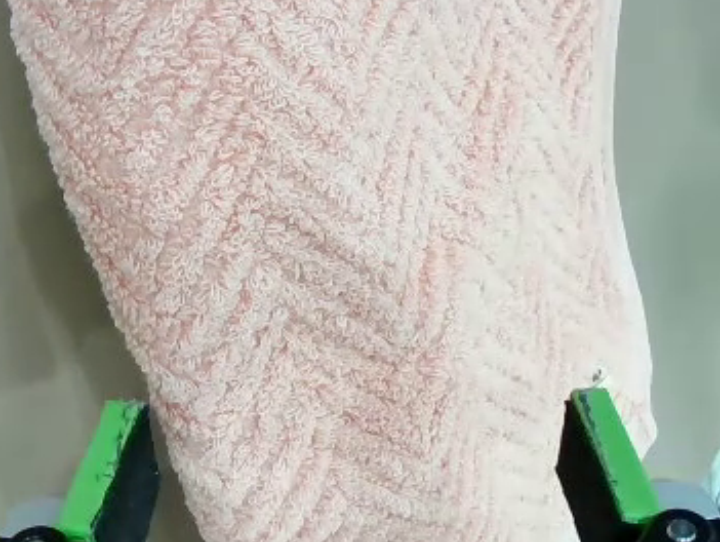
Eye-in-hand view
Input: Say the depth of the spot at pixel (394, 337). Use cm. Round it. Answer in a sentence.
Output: Along the camera's viewing axis, the spot at pixel (394, 337) is 17 cm out.
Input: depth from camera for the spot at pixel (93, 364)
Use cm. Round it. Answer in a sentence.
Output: The camera is separated from the spot at pixel (93, 364) by 18 cm.
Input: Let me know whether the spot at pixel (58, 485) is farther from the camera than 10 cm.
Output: Yes
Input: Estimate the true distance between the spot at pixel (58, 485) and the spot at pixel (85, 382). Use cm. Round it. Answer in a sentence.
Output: As the crow flies, the spot at pixel (58, 485) to the spot at pixel (85, 382) is 3 cm.
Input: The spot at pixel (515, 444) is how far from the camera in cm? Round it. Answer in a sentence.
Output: Looking through the camera, the spot at pixel (515, 444) is about 20 cm away.
